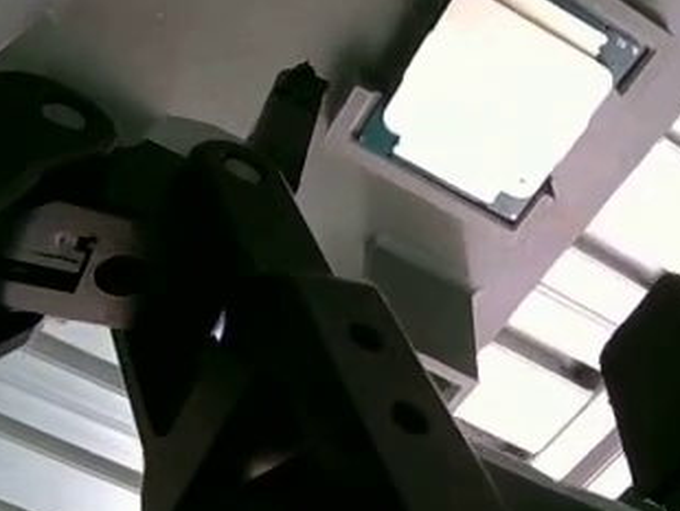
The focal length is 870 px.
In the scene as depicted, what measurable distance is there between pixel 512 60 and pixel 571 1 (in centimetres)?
1.8

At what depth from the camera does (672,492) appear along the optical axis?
11.9 cm

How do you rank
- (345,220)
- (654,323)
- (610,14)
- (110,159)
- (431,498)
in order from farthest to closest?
(345,220), (610,14), (654,323), (110,159), (431,498)

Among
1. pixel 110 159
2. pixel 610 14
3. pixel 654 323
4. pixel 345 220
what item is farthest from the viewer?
pixel 345 220

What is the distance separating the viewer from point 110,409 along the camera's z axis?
0.944 feet

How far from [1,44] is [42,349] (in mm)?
118

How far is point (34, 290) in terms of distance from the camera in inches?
4.26

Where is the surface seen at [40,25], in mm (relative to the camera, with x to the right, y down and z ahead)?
(-71, -55, 213)

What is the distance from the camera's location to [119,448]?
29.7 cm

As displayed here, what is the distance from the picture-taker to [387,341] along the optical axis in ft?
0.30

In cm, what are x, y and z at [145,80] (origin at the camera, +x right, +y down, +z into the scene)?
(-4.7, -4.3, 21.9)

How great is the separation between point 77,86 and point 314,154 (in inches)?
2.38

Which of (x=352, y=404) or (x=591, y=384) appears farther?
(x=591, y=384)

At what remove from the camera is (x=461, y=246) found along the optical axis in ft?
0.78

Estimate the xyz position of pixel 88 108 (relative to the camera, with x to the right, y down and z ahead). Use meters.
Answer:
(-0.032, -0.019, 0.113)

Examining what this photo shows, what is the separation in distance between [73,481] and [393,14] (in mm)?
200

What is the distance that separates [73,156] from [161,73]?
0.12 meters

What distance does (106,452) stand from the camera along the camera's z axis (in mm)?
299

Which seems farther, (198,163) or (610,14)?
(610,14)

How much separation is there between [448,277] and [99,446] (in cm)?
13.7

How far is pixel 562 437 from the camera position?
27.9cm

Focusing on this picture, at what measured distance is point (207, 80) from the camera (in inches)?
8.56

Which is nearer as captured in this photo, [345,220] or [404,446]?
[404,446]
